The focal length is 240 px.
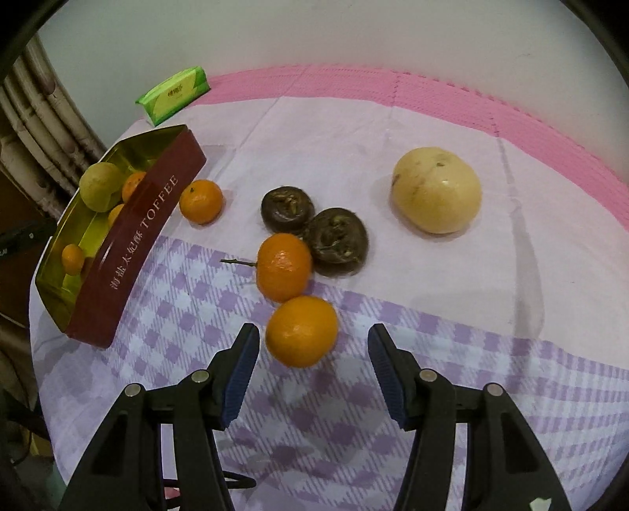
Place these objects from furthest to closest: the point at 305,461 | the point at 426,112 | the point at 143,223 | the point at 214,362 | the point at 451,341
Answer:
the point at 426,112 > the point at 143,223 > the point at 451,341 > the point at 305,461 > the point at 214,362

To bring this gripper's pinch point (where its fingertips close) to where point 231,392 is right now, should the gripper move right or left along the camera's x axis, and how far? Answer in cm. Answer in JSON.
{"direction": "left", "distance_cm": 3.0}

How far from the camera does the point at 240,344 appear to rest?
9.6 centimetres

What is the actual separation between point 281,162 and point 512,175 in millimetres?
246

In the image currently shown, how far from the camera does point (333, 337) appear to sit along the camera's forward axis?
0.382ft

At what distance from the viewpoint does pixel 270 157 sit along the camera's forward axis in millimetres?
219

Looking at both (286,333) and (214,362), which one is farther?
(286,333)

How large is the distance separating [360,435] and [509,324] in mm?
123

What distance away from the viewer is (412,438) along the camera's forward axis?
105 mm

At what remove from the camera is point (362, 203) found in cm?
18.0

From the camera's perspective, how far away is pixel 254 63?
1.176 feet

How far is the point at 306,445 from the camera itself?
11.2 cm

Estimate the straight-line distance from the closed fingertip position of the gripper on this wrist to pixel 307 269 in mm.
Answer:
35

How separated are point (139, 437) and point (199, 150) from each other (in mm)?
256

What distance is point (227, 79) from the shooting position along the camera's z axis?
372mm

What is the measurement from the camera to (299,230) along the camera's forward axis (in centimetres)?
15.9

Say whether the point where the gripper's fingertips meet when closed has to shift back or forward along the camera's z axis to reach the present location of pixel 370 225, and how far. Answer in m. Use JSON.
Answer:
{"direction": "forward", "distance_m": 0.041}

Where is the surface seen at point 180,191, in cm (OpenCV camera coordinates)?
(-13.3, -7.5, 20.8)

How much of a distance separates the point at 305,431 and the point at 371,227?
5.57 inches

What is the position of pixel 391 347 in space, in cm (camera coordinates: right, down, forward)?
(3.2, 3.3, 9.2)

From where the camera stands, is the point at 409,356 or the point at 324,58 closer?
the point at 409,356

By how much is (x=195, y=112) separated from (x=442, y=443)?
0.476m

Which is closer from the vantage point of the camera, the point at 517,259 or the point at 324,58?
the point at 517,259

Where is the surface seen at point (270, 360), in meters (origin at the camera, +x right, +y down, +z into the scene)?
(-0.026, 0.056, 0.137)

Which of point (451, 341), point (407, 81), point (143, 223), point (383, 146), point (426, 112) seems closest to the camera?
point (451, 341)

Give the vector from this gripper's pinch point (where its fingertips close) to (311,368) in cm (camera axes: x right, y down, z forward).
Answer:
(-0.2, 2.2, 0.3)

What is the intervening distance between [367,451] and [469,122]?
35.8 cm
